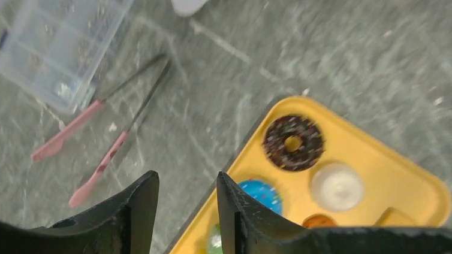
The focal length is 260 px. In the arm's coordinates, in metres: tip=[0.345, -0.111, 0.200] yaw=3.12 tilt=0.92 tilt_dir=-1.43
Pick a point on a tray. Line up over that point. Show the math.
Tray: at (391, 175)
Spot straight below the gripper: (223, 162)
Gap right in the picture ≈ 0.194 m
Gap up in the picture ≈ -0.011 m
Picture right, in the arm's axes = (cos(yaw), sin(yaw)) = (cos(3.12), sin(3.12)) = (-1.000, 0.022)
Picture up, in the arm's axes = (-sin(yaw), cos(yaw)) = (-0.022, -1.000)
Move = gap right × picture right + gap up × picture up = 0.194 × (-1.000, 0.022) + (-0.011) × (-0.022, -1.000) = (-0.194, 0.015) m
Target = tip + move = (0.345, -0.111) + (-0.194, 0.015) = (0.151, -0.096) m
Length of the move = √((-0.194)² + 0.015²) = 0.195 m
Already lined up (within 0.02 m)? 0.195 ≥ 0.02, so no
